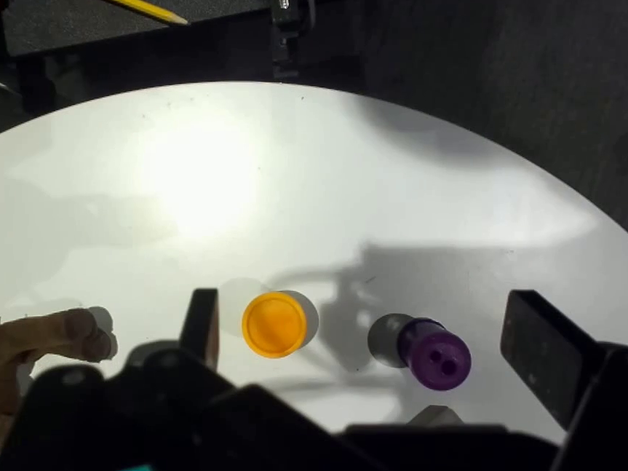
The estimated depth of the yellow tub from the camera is 40.5 cm.
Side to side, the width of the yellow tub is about 4.9 cm.
